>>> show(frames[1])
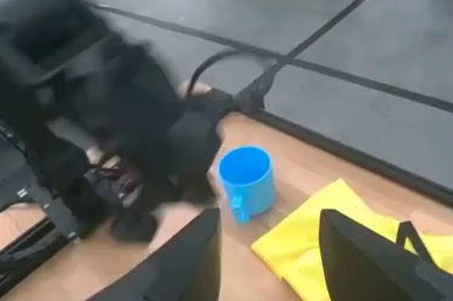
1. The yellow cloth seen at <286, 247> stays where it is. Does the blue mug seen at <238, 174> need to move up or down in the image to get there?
down
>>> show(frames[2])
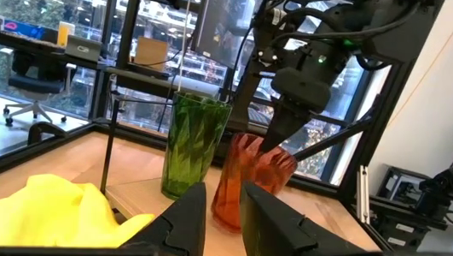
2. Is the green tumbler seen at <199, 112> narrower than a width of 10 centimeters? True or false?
true
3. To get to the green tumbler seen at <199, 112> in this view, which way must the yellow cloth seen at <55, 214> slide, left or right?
right
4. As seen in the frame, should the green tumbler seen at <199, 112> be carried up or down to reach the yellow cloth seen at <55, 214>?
down
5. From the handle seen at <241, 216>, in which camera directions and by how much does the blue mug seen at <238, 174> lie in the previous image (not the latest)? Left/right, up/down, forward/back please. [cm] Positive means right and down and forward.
[-0.4, -6.5, 4.6]
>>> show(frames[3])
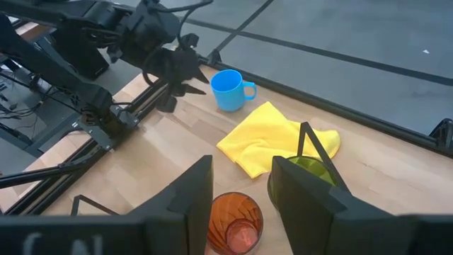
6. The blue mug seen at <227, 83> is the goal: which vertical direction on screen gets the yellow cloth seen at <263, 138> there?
up
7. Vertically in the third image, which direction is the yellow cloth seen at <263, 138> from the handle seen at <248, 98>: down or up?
down
